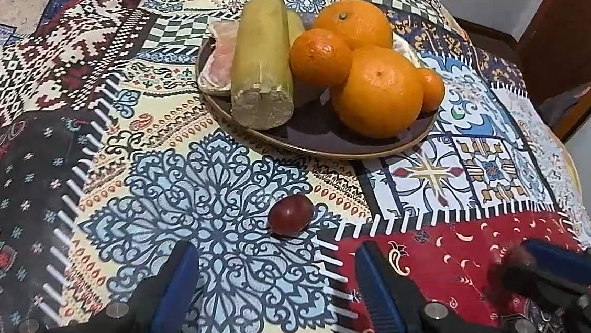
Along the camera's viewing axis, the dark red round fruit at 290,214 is 0.160 metres out.
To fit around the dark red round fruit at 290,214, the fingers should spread 0.026 metres.
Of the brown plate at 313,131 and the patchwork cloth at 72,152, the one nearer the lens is the patchwork cloth.
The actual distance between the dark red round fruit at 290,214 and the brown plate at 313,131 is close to 0.072 metres.
